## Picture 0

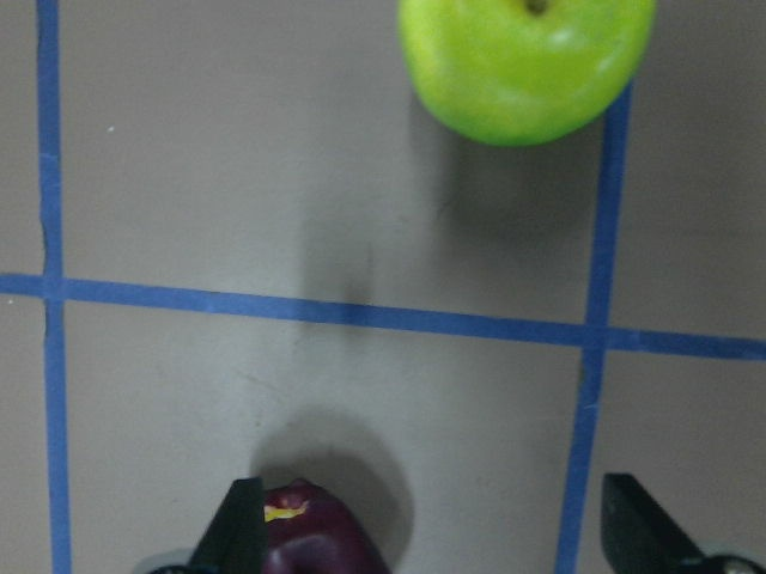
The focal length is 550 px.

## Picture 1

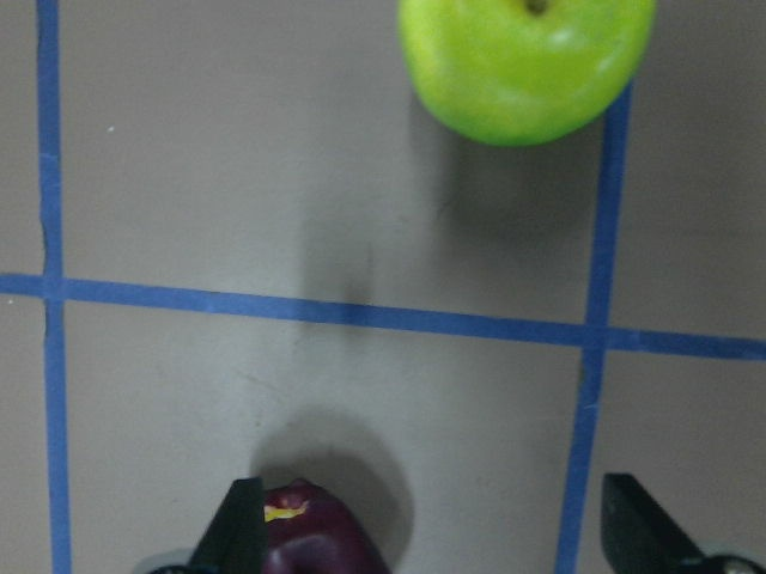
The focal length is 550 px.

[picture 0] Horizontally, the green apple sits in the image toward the right.
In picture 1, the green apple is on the right.
